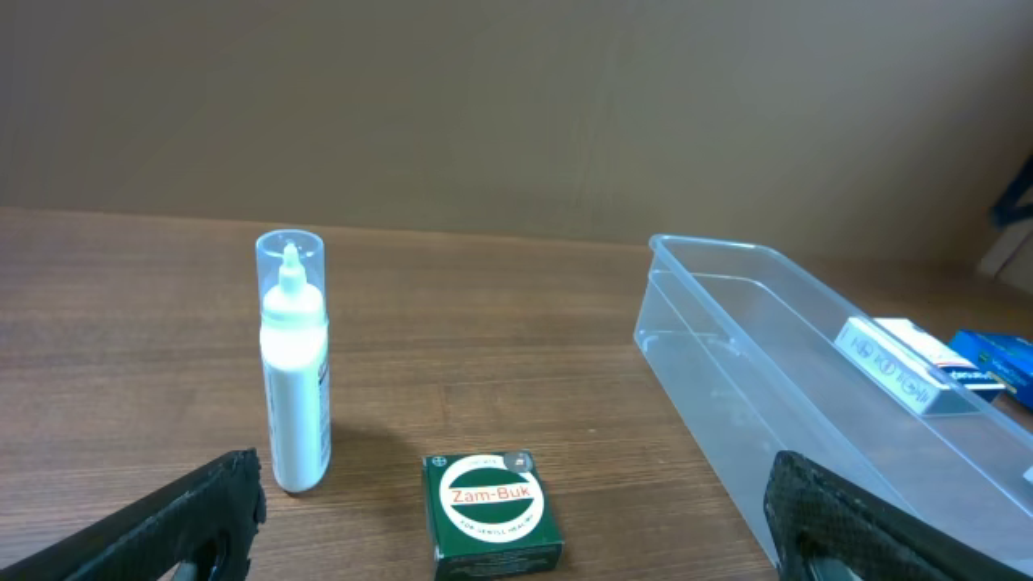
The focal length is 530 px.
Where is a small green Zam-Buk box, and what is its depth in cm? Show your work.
Position in the image: (496, 539)
Opposite edges: (429, 521), (549, 507)
Span in pixels = √((549 − 429)² + (521 − 507)²) = 121 px
Actual span ≈ 6.3 cm
Depth = focal length × actual span / span in pixels = 530 × 6.3 / 121 = 27.6 cm
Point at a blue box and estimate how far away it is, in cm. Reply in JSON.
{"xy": [998, 354], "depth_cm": 53.9}
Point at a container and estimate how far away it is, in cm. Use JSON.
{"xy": [754, 317], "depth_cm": 49.1}
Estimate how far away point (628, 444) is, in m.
0.367
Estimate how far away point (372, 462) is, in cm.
31.4
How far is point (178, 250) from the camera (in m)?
0.483
